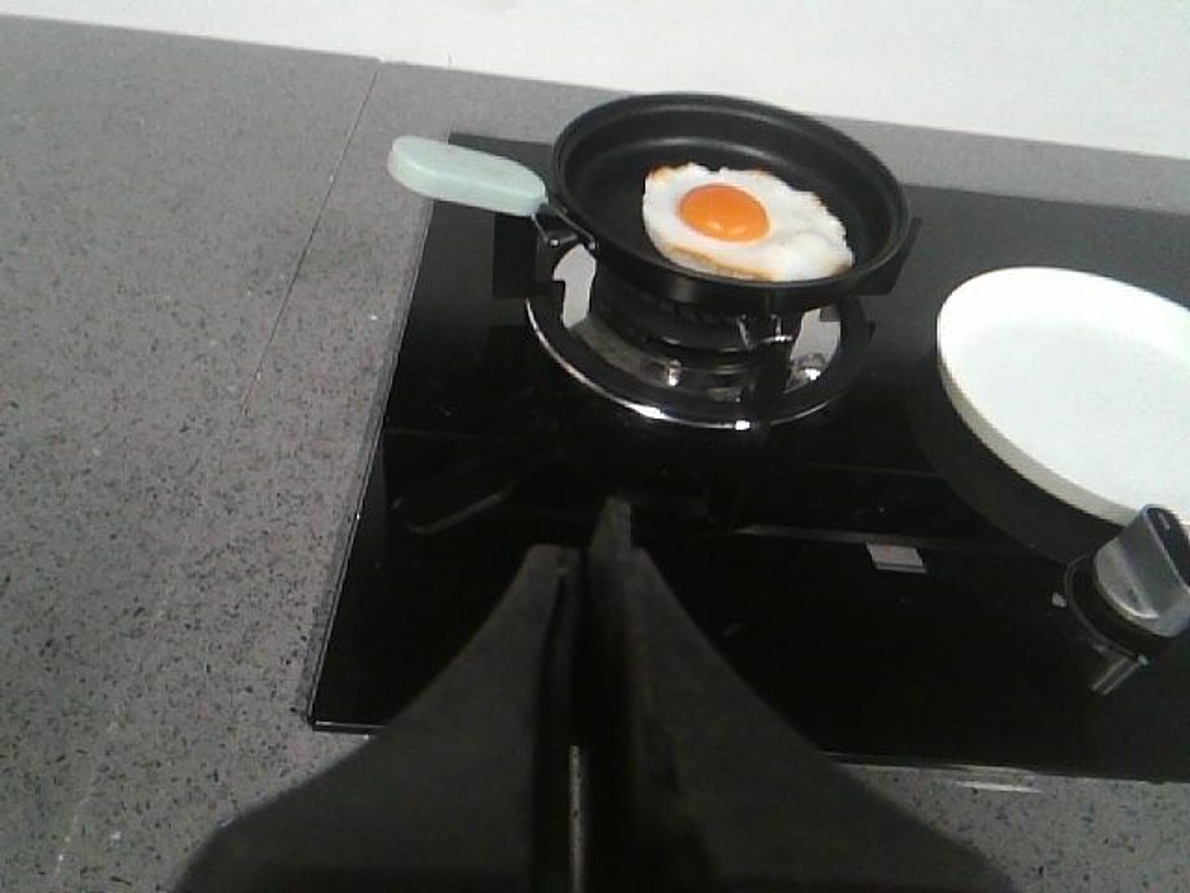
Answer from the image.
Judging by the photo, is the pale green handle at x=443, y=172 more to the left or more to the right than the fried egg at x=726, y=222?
left
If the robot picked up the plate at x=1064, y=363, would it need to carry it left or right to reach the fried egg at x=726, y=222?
left
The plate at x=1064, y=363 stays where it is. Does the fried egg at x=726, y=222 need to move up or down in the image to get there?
down
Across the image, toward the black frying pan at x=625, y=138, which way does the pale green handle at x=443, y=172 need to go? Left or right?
right
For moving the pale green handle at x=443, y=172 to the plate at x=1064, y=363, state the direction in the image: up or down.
down
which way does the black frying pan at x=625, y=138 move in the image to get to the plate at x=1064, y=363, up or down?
down
